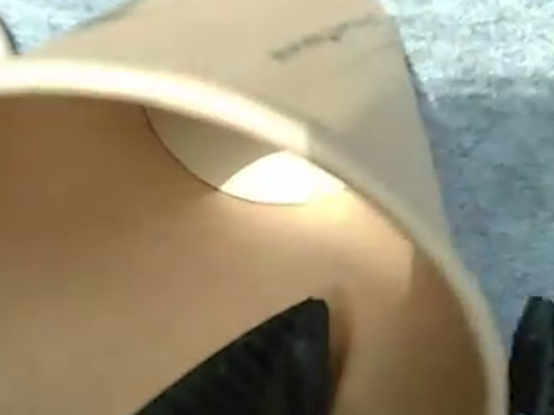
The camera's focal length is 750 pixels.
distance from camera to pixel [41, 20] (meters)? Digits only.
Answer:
0.162
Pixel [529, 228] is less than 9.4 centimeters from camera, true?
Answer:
No.
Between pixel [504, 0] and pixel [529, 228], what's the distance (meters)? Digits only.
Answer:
0.053
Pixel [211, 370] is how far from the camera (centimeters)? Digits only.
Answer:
11.1
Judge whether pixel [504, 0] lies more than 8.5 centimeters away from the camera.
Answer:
Yes.
